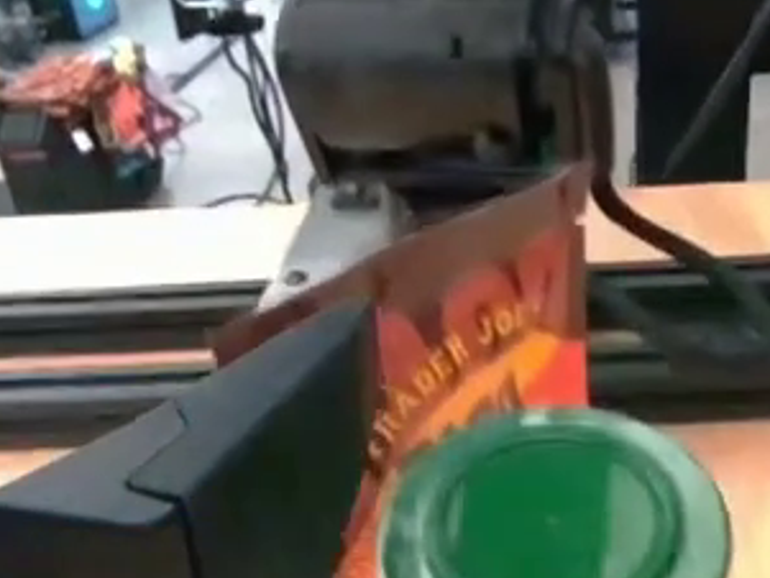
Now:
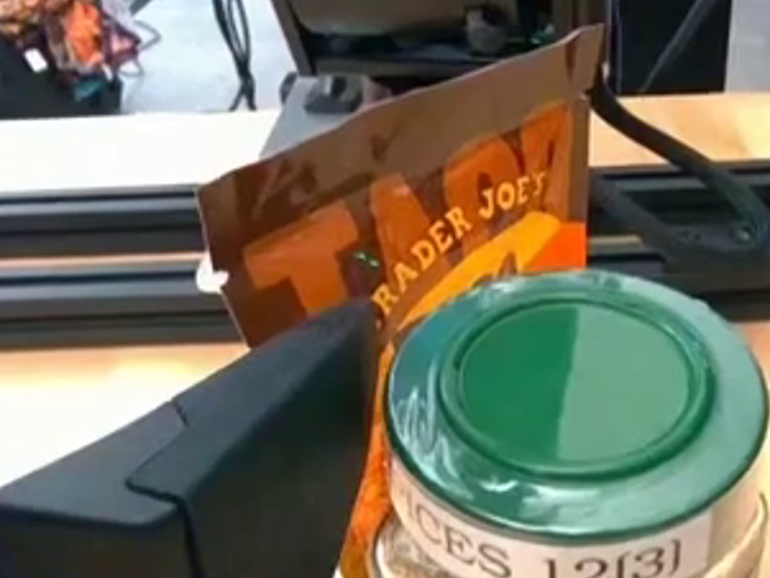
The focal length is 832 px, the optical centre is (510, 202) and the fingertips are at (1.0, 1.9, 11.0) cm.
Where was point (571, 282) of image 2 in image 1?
[557, 422]
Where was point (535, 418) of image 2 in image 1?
[518, 563]
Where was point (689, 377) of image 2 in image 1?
[658, 517]
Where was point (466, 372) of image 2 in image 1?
[456, 515]
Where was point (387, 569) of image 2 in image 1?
out of view
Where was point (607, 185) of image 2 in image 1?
[612, 284]
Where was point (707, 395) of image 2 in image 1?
[675, 534]
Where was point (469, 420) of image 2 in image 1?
[456, 564]
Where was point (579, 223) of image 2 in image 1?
[578, 340]
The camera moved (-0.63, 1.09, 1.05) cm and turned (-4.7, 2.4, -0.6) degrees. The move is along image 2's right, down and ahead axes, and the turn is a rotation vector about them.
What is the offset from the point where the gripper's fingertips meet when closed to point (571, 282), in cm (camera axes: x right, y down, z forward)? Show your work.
Same point in image 1: (557, 422)
Lens distortion: small
Corrected for the turn = (557, 422) rotated by (4.7, -2.4, 0.6) degrees = (520, 350)
Shift in y = 350 - 282 = 68 px
Pixels from centre = 350 - 202 = 148 px
Depth = (focal length × move down - pixels from centre × move ahead) / shift = (832 × 1.09 - 148 × 1.05) / 68 = (906.88 - 155.4) / 68 = 751.48 / 68 = 11.1 cm
Right of the camera = (x - centre x) × depth / focal length = (571 - 510) × 11.1 / 832 = 0.8 cm
Down from the camera = (y - centre y) × depth / focal length = (282 - 202) × 11.1 / 832 = 1.1 cm
Offset = (right, down, depth) - fingertips = (0.8, 1.1, 11.1) - (1.0, 1.9, 11.0) = (-0.2, -0.8, 0.1) cm
Between the fingers? yes
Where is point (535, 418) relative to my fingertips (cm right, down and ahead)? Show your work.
Same point in image 1: (518, 563)
Lens distortion: small
Corrected for the turn = (518, 563) rotated by (4.7, -2.4, 0.6) degrees = (480, 485)
Shift in y = 485 - 418 = 67 px
Pixels from centre = 485 - 202 = 283 px
Depth = (focal length × move down - pixels from centre × move ahead) / shift = (832 × 1.09 - 283 × 1.05) / 67 = (906.88 - 297.15) / 67 = 609.73 / 67 = 9.1 cm
Right of the camera = (x - centre x) × depth / focal length = (535 - 510) × 9.1 / 832 = 0.3 cm
Down from the camera = (y - centre y) × depth / focal length = (418 - 202) × 9.1 / 832 = 2.4 cm
Offset = (right, down, depth) - fingertips = (0.3, 2.4, 9.1) - (1.0, 1.9, 11.0) = (-0.7, 0.5, -1.9) cm
Between the fingers? yes
